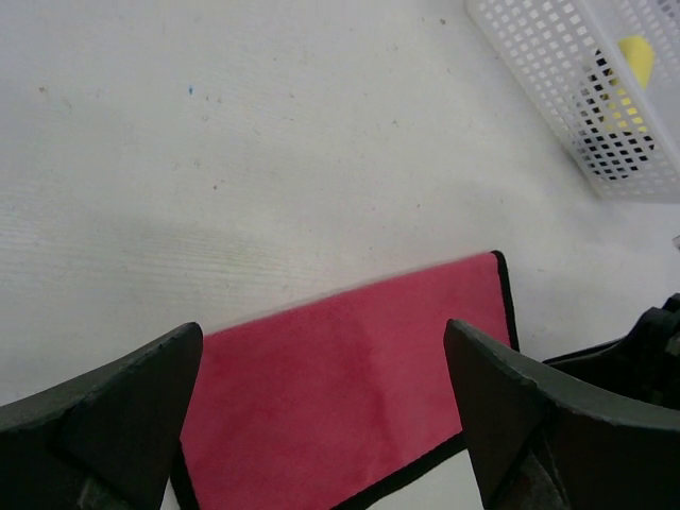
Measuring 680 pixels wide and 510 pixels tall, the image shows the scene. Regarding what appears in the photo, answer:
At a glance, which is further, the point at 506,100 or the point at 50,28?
the point at 506,100

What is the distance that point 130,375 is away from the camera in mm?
96

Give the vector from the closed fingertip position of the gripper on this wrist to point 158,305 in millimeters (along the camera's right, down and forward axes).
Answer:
(-100, 3, 90)

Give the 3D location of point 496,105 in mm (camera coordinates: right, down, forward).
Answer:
(146, -149, 402)

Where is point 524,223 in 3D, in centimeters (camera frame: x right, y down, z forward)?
(17.3, -3.4, 40.3)

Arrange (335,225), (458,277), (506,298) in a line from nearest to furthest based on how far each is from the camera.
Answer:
(335,225), (458,277), (506,298)

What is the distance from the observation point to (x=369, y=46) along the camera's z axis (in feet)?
1.094

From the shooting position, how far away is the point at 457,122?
0.373 m

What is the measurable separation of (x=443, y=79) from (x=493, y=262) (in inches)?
6.74

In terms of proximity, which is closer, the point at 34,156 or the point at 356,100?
the point at 34,156

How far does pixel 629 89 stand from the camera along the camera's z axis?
1.099ft

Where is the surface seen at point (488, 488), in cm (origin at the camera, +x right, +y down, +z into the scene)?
(3.7, 6.0, 10.8)

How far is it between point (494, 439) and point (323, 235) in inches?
8.20

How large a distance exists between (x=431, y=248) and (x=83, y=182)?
0.810 ft

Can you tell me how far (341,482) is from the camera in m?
0.270

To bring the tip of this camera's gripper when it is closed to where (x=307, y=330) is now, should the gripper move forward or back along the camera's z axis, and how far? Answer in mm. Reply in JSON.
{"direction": "forward", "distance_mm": 127}

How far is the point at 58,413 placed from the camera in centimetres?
7.3

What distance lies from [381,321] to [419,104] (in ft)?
0.616

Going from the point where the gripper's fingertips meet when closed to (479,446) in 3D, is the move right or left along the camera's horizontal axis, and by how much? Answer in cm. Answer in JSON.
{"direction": "right", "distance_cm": 4.5}

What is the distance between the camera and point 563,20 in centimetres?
33.3

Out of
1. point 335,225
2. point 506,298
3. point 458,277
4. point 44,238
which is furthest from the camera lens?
point 506,298

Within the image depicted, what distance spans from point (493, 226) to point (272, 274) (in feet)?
0.712

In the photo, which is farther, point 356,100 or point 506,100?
point 506,100

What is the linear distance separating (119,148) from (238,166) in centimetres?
6.9

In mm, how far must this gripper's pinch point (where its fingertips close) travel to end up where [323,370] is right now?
136

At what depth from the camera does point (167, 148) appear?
0.250 m

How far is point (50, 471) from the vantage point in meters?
0.070
